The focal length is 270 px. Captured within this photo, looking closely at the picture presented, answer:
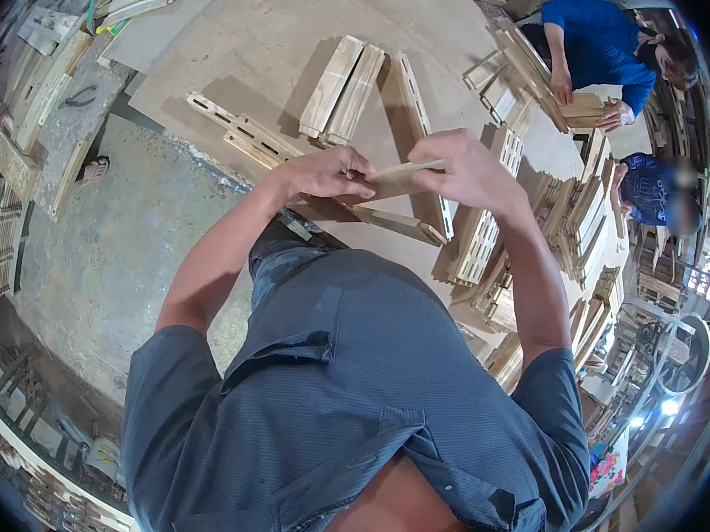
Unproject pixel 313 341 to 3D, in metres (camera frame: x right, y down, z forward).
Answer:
(-0.033, 0.062, 0.216)

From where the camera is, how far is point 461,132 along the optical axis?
25.3cm

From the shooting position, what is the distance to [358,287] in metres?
0.298

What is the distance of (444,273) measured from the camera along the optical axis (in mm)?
658

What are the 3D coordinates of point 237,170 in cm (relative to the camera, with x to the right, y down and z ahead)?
(-21.9, -17.8, 45.6)

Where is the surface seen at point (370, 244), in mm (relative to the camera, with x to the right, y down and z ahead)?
(34, -46, 577)

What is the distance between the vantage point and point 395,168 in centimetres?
34.2

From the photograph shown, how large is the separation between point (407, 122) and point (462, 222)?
27.3cm

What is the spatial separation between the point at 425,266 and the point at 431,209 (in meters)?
0.136

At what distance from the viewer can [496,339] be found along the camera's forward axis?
0.812 metres

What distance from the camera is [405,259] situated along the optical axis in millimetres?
609

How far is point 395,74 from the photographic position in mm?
486

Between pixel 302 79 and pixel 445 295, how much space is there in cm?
59.9

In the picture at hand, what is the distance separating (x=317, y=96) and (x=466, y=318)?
0.674 m

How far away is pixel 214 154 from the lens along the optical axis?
43.6cm

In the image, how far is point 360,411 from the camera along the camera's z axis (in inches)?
7.30

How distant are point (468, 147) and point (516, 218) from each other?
0.305 feet
